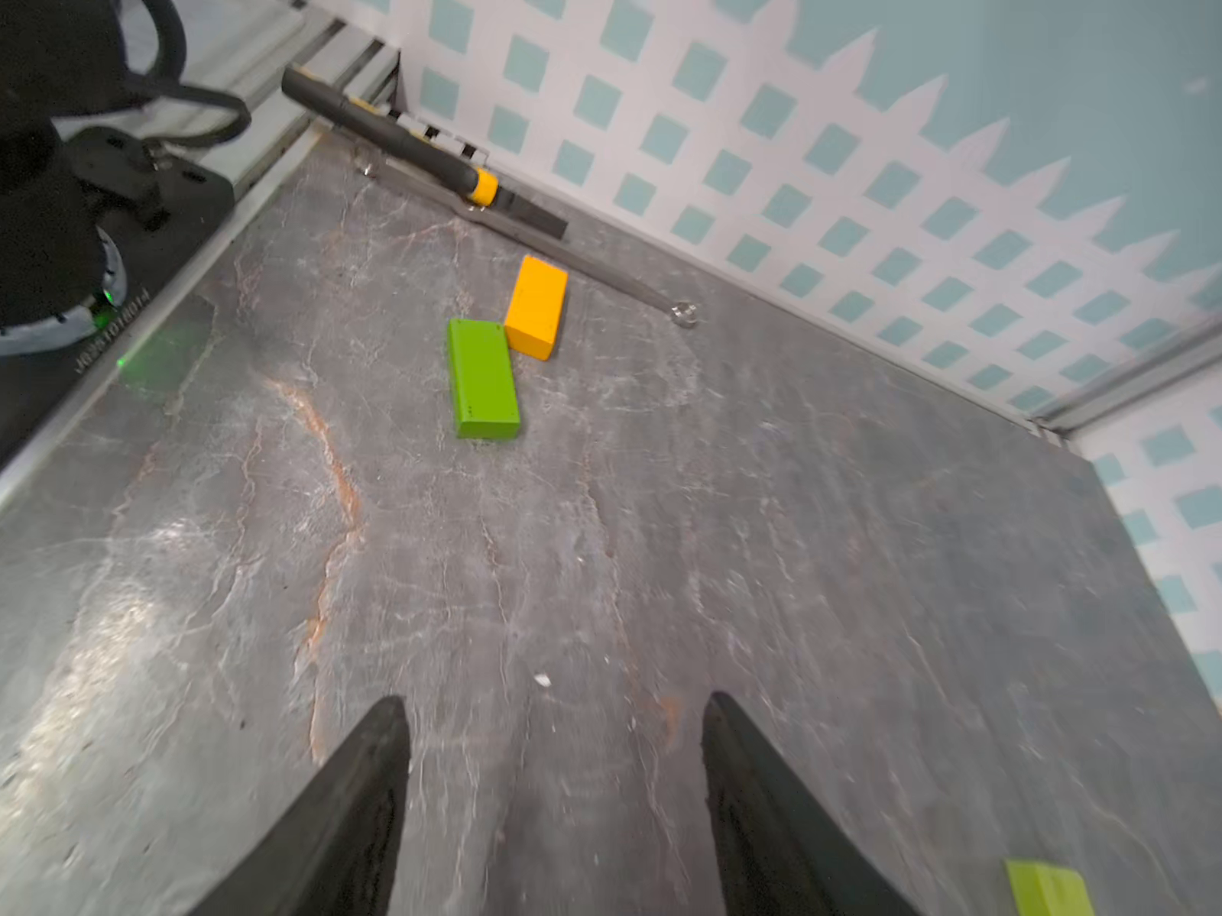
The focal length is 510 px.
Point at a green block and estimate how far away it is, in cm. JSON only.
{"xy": [485, 402], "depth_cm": 25.2}
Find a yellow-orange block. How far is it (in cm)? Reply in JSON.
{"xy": [536, 307], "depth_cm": 29.7}
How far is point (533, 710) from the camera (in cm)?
20.5
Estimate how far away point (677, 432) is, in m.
0.31
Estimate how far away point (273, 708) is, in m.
0.18
